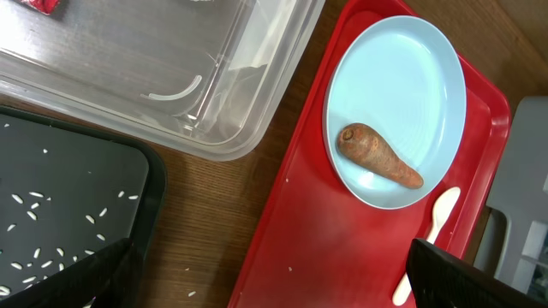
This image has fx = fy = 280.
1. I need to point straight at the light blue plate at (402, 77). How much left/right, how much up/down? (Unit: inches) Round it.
right: 5, then up: 1
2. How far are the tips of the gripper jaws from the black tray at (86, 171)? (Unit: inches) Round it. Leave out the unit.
6
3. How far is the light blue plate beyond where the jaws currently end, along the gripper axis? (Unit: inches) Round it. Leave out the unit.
9
